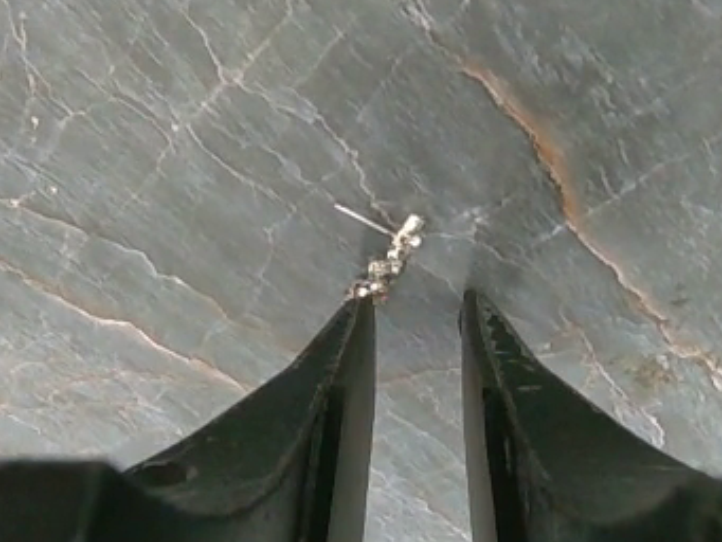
**Question:** am i right that point (452, 517) is further from camera than point (492, 96)
**Answer:** yes

**Question:** am i right that point (17, 312) is further from camera than point (157, 28)
**Answer:** yes

**Question:** am i right that point (81, 155) is further from camera than point (547, 130)
**Answer:** yes

**Question:** Give me the range from the camera to point (496, 166).
**Answer:** 13 cm

**Question:** What's the 3D distance point (496, 166) to point (17, 312)?
**Answer:** 11 cm

**Question:** how far away is point (547, 130) from point (492, 96)
**Answer:** 1 cm

